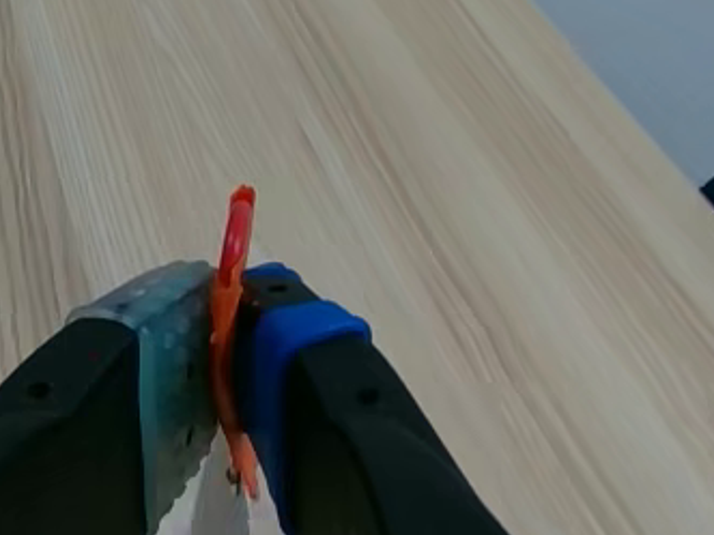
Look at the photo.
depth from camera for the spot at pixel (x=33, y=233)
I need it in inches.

about 14.3 in

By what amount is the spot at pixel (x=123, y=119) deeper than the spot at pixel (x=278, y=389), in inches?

about 12.8 in

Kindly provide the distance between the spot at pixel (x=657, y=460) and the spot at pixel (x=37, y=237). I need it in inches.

about 11.5 in

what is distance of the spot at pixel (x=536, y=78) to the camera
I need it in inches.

about 22.9 in

